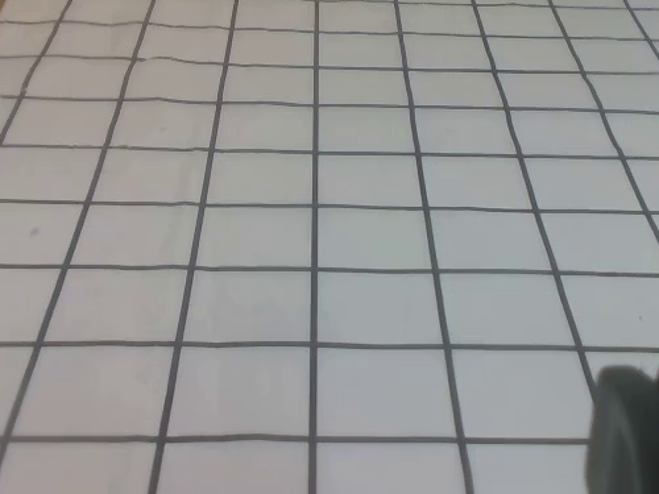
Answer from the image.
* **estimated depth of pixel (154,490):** 237 mm
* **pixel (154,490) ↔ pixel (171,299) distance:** 79 mm
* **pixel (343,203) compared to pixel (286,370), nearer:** pixel (286,370)
